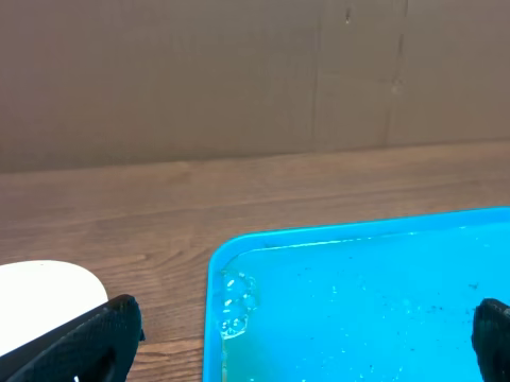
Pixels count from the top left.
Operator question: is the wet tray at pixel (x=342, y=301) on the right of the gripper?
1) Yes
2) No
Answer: 1
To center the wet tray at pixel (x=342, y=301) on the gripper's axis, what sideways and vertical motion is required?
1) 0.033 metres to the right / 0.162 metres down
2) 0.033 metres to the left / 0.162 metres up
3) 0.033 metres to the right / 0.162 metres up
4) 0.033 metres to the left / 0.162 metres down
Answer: 1
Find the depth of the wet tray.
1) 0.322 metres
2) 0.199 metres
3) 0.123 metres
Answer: 1
